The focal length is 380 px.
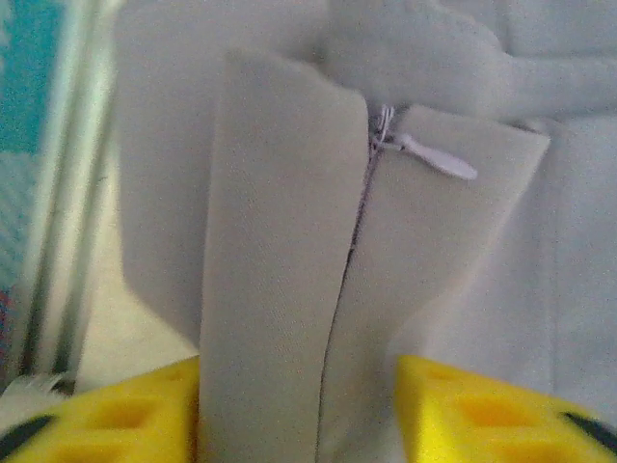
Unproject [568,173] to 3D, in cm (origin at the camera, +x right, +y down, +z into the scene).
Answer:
(10.8, -2.4, 15.3)

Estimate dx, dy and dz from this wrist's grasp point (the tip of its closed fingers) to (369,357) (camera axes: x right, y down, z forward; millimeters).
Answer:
(16, -4, 3)

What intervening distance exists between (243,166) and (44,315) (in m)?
0.20

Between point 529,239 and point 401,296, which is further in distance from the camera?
point 529,239

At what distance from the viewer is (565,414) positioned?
63mm

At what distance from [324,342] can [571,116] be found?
0.14m

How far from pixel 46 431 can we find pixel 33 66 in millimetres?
214

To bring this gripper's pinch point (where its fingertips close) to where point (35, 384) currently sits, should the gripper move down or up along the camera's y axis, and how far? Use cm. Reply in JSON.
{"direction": "down", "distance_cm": 4.2}

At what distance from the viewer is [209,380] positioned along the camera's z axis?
0.08m

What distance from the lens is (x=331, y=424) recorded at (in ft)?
0.30

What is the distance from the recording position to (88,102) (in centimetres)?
20.4

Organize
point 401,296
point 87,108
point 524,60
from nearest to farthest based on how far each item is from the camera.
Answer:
point 401,296
point 524,60
point 87,108

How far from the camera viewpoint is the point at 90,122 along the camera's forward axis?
0.20m

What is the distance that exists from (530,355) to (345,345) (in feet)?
0.39

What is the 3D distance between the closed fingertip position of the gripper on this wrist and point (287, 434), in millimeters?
14

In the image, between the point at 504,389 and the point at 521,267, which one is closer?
the point at 504,389

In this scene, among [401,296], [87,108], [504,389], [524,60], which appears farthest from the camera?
[87,108]

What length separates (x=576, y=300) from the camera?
16.1 cm

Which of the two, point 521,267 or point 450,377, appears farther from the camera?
point 521,267

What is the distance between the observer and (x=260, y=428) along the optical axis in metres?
0.08

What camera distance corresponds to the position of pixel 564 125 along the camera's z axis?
5.93 inches

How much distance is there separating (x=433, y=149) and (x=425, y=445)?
2.64 inches

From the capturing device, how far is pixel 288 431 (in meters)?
0.08

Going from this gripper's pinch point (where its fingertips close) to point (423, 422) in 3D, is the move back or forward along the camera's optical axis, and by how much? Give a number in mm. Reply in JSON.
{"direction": "back", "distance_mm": 20}

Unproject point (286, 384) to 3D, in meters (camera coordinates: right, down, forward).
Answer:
(-0.004, 0.033, 0.082)

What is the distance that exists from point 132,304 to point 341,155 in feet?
0.51

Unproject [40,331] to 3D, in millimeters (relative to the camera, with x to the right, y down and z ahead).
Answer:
(-148, 56, 212)
